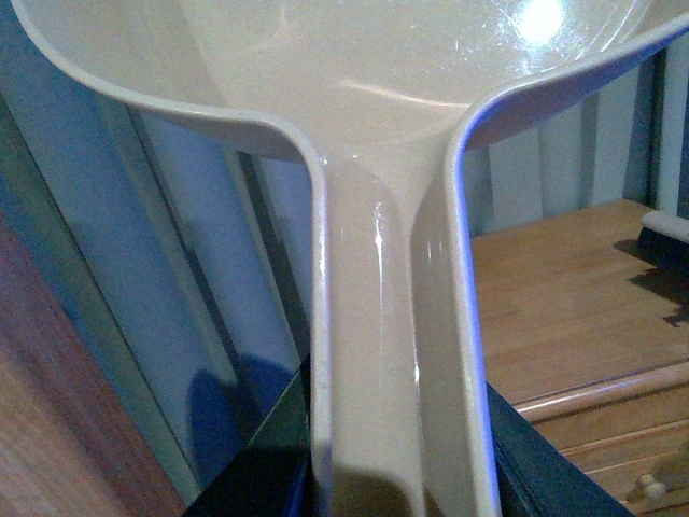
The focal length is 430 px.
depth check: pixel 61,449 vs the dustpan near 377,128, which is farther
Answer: pixel 61,449
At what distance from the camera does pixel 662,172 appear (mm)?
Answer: 726 millimetres
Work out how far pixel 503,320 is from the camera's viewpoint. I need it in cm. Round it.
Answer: 56 centimetres
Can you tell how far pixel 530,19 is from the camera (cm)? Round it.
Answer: 15 centimetres
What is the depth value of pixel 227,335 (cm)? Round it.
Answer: 78 centimetres
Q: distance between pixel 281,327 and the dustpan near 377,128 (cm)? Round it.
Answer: 66 centimetres
